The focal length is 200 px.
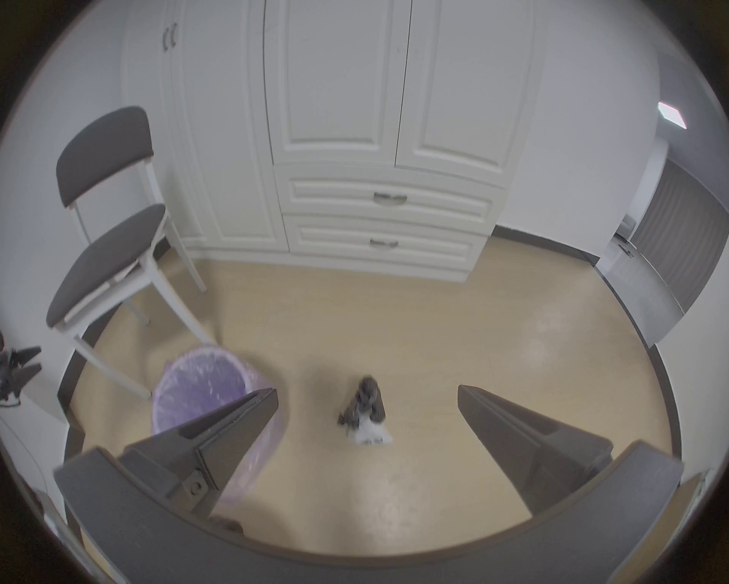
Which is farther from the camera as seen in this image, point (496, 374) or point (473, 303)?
point (473, 303)

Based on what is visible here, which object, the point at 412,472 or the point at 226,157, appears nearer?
the point at 412,472

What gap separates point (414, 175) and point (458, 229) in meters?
0.255

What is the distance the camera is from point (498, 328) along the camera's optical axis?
691mm

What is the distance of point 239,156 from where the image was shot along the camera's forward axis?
0.526 metres

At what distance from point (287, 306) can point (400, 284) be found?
46.7 centimetres

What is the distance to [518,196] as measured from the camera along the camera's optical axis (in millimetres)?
992

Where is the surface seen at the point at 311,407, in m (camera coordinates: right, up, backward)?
(-0.144, -0.314, -0.487)

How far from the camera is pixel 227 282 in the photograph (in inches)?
31.27

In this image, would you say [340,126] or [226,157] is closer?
[340,126]

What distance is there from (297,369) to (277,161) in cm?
66.6

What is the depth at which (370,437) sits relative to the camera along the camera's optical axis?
40.4cm

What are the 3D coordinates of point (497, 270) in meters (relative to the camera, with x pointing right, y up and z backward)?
(0.733, 0.118, -0.958)

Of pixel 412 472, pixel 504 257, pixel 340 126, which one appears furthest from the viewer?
pixel 504 257

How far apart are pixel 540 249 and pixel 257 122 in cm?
186.6

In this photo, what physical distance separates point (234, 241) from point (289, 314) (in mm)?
469

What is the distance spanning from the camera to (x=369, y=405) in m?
0.368

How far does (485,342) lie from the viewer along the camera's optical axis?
64.9 centimetres

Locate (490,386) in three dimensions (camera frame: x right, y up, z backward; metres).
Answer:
(0.408, -0.303, -0.533)

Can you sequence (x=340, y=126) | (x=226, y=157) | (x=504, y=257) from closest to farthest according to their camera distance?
(x=340, y=126) → (x=226, y=157) → (x=504, y=257)

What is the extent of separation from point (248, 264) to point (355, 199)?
0.629 meters

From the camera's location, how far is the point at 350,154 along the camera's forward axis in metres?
0.522

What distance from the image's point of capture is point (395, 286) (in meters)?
0.828
